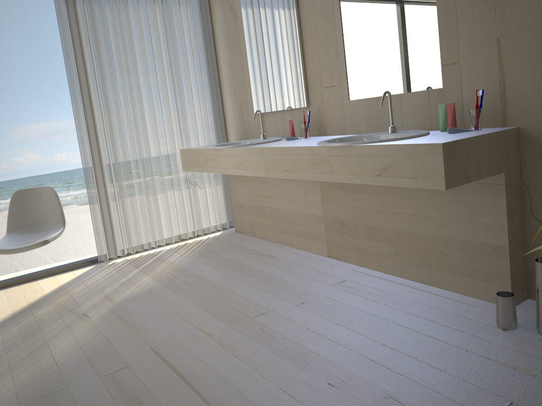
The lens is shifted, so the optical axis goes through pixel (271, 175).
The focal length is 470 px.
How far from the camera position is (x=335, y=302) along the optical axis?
91.4 inches

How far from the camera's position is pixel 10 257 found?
12294 millimetres

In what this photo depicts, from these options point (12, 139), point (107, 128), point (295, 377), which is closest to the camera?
point (295, 377)

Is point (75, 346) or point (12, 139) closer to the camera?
point (75, 346)

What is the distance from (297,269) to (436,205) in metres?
0.98

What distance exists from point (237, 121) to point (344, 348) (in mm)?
2436

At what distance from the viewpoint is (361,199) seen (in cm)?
268

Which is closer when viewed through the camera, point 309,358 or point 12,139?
point 309,358

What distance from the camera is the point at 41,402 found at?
1743 mm

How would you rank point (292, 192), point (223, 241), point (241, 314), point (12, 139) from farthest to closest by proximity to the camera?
1. point (12, 139)
2. point (223, 241)
3. point (292, 192)
4. point (241, 314)

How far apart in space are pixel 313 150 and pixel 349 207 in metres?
0.60

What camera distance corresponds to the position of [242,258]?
3232 millimetres

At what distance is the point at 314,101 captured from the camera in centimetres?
308

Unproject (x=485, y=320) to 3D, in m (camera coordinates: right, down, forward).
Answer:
(0.90, 0.61, 1.95)

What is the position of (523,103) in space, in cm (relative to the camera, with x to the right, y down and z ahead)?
(106, -30, 197)

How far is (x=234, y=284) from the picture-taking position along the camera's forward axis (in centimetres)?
274

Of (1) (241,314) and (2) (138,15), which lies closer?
(1) (241,314)

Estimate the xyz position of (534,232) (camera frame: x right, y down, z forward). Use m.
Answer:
(1.14, 0.25, 2.03)

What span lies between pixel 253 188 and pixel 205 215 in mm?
572

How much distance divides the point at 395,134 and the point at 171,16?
2227 millimetres

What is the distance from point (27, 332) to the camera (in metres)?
2.41

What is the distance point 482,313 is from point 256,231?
1990 mm

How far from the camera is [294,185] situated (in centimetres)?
320
